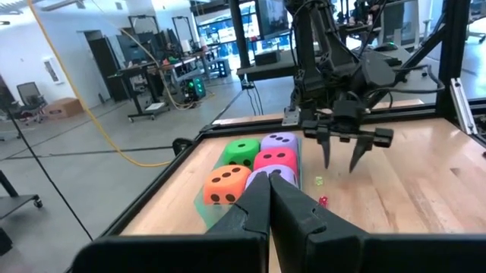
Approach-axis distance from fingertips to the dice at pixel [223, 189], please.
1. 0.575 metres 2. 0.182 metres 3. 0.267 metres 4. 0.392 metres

3. 0.267 metres

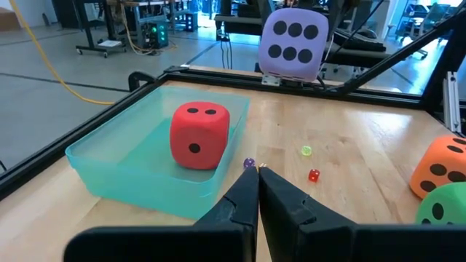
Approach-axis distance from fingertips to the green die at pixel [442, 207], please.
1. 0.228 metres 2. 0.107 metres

2. 0.107 metres

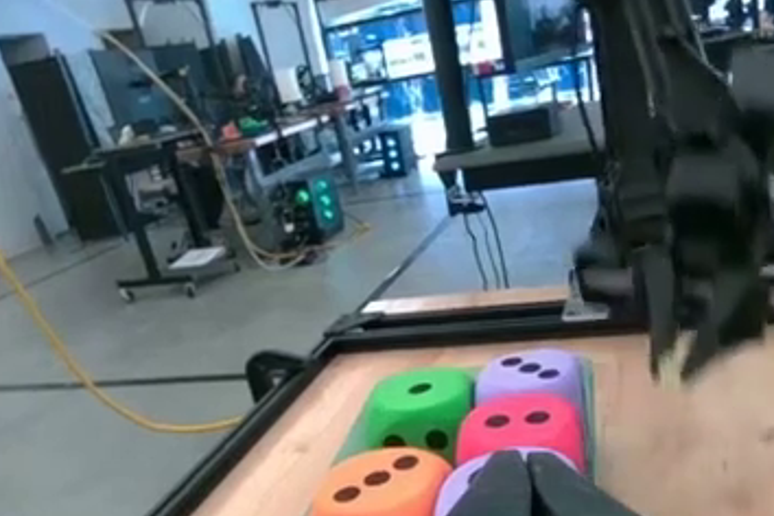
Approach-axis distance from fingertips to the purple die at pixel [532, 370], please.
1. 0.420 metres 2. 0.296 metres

1. 0.420 metres

